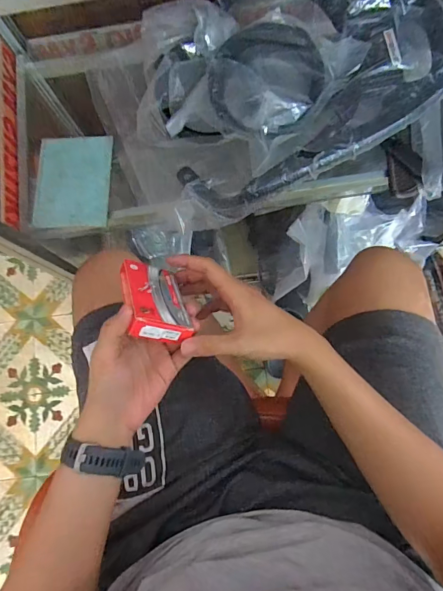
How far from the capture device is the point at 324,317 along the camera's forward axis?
594mm

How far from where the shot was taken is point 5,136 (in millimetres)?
603

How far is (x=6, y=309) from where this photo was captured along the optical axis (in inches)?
40.87

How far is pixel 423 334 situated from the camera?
472mm

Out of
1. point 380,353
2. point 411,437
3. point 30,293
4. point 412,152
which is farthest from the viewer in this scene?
point 30,293

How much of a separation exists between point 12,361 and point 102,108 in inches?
28.39

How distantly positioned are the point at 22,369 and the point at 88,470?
79.2cm

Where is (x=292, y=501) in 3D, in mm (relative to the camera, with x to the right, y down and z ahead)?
(74, 214, 402)

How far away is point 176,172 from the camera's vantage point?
58.9cm

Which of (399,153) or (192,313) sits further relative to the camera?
(399,153)

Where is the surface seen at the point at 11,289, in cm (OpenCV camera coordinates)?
(-56.8, -1.7, 104.9)

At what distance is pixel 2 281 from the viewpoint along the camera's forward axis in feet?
3.461

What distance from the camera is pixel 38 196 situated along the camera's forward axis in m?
0.603

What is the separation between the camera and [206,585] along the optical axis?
30.4cm

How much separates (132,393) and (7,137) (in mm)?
485

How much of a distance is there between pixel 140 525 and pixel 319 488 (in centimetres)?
19.1

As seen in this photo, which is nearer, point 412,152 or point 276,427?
point 276,427

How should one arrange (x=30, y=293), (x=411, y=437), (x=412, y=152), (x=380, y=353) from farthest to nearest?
1. (x=30, y=293)
2. (x=412, y=152)
3. (x=380, y=353)
4. (x=411, y=437)

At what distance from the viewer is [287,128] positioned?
52.3cm

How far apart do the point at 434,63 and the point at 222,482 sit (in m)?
0.574

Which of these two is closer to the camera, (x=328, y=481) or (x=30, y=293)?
(x=328, y=481)

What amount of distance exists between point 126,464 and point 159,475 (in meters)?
0.076

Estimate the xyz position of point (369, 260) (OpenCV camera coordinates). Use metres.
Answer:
(0.216, -0.051, 0.566)
